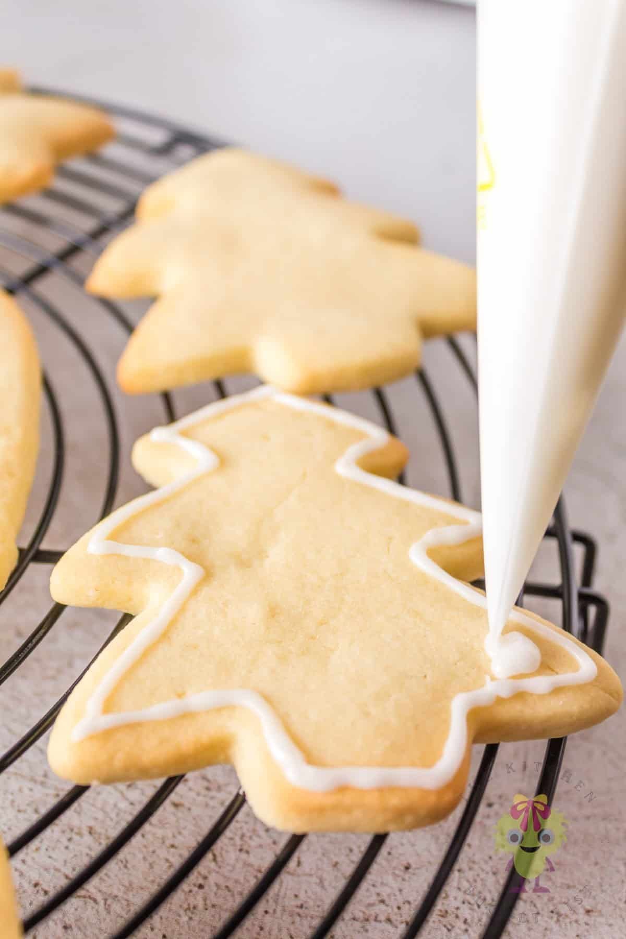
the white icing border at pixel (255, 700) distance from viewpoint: 23.0 cm.
